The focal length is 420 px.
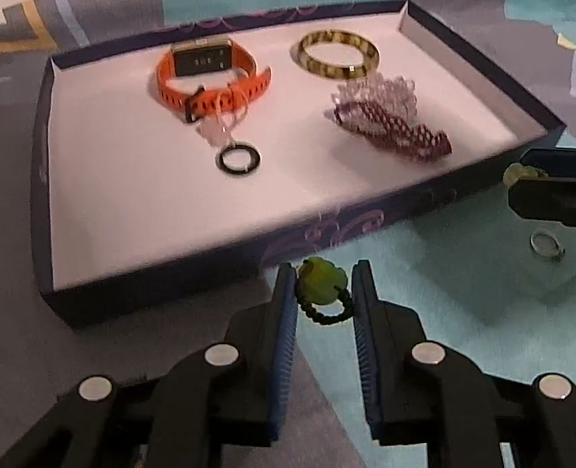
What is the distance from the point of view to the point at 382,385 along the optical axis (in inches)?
3.07

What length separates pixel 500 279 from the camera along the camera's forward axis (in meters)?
0.186

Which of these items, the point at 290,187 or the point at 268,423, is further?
the point at 290,187

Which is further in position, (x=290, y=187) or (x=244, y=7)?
(x=244, y=7)

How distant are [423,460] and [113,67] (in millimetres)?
288

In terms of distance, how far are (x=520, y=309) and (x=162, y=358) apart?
0.529 feet

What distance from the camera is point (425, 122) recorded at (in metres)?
0.252

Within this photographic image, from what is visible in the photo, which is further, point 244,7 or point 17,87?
point 244,7

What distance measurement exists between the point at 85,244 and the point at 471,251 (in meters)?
0.189

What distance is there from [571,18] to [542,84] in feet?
0.881

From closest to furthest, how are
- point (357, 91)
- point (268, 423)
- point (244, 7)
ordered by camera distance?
point (268, 423), point (357, 91), point (244, 7)

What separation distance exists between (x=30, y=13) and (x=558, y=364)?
427mm

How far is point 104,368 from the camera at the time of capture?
0.152 meters

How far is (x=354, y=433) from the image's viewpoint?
144 mm

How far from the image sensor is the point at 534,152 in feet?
0.508

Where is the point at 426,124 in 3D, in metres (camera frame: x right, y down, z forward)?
(0.089, -0.070, 0.251)

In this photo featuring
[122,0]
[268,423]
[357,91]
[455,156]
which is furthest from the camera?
[122,0]

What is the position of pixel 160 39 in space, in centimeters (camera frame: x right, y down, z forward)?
(-9.2, -13.2, 25.7)

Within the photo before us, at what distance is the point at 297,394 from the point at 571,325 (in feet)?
0.447

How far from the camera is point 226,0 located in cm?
32.0

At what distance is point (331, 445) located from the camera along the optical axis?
14.1cm

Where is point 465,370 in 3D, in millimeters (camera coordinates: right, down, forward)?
(34, 28, 75)

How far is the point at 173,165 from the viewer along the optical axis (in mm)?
216
